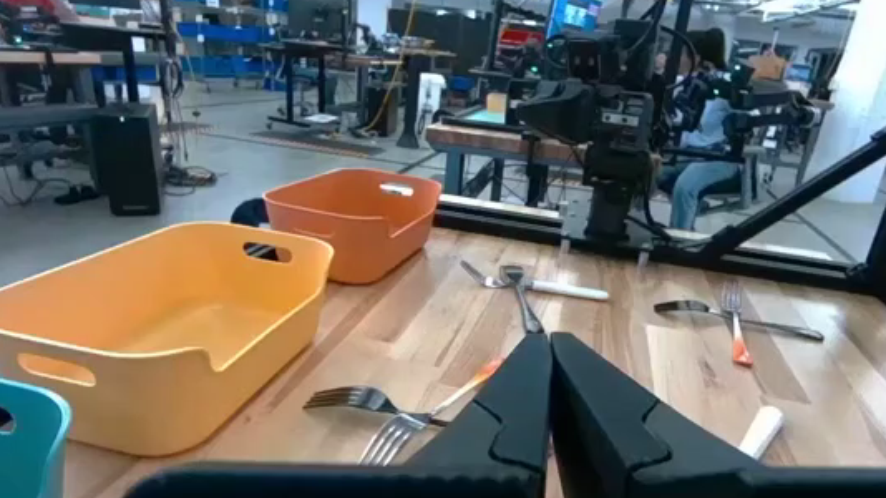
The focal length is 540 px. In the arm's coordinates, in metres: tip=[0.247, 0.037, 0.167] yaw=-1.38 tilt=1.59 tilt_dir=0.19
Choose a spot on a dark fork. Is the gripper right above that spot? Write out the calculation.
Dark fork: pixel (365, 399)
Going straight down, the gripper lands: below the picture
Offset right in the picture ≈ -0.096 m
Offset up in the picture ≈ 0.239 m
Picture right, in the arm's axes = (cos(yaw), sin(yaw)) = (cos(-1.38), sin(-1.38)) = (0.190, -0.982)
Picture up, in the arm's axes = (-sin(yaw), cos(yaw)) = (0.982, 0.190)
Move = offset right · picture right + offset up · picture up = -0.096 · (0.190, -0.982) + 0.239 · (0.982, 0.190) = (0.216, 0.140) m
Goal = tip + move = (0.247, 0.037) + (0.216, 0.140) = (0.463, 0.177) m
Length of the move = √(0.216² + 0.140²) = 0.257 m
Lined up (within 0.02 m)? 0.257 ≥ 0.02, so no
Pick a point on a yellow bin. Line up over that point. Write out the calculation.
Yellow bin: pixel (153, 329)
Going straight down, the gripper lands: below the picture
Offset right in the picture ≈ -0.277 m
Offset up in the picture ≈ 0.285 m
Picture right, in the arm's axes = (cos(yaw), sin(yaw)) = (cos(-1.38), sin(-1.38)) = (0.190, -0.982)
Picture up, in the arm's axes = (-sin(yaw), cos(yaw)) = (0.982, 0.190)
Move = offset right · picture right + offset up · picture up = -0.277 · (0.190, -0.982) + 0.285 · (0.982, 0.190) = (0.227, 0.326) m
Goal = tip + move = (0.247, 0.037) + (0.227, 0.326) = (0.474, 0.363) m
Length of the move = √(0.227² + 0.326²) = 0.397 m
Lined up already (within 0.02 m)? 0.397 ≥ 0.02, so no
